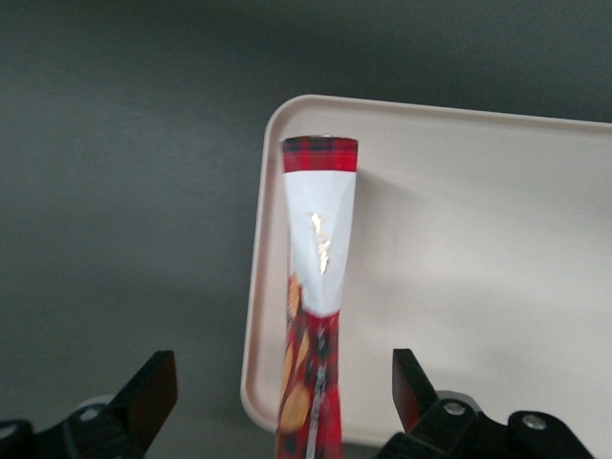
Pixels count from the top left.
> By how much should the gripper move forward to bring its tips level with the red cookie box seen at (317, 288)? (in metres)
0.026m.
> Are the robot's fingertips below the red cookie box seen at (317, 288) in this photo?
Yes.
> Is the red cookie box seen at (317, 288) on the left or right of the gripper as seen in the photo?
Right.
